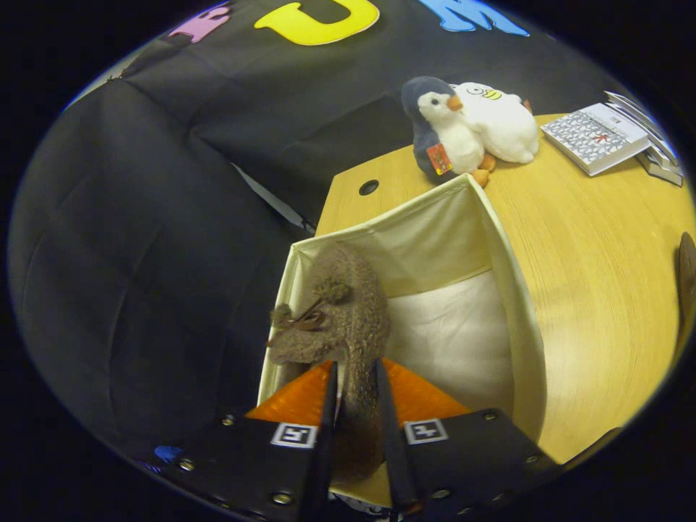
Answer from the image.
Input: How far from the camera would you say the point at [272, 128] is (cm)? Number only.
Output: 65.8
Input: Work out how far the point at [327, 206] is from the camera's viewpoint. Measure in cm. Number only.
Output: 70.0
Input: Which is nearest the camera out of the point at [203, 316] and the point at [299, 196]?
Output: point at [203, 316]
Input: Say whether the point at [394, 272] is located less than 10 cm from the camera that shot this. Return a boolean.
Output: False
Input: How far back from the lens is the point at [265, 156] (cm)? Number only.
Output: 76.0
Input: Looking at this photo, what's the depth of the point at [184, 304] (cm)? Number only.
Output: 62.1
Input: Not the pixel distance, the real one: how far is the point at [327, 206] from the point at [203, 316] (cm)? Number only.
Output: 57.3
